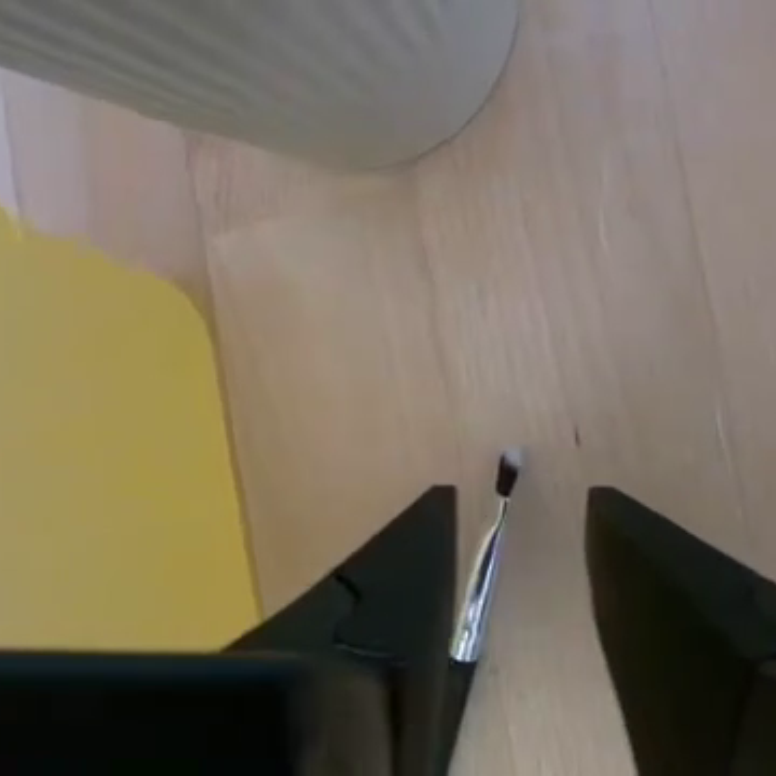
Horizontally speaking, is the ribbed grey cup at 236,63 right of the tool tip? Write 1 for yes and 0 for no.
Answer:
0
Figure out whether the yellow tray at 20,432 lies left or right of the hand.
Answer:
left
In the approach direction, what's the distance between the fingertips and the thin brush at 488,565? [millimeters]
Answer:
11 mm
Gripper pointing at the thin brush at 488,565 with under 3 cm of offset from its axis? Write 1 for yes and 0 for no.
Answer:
1
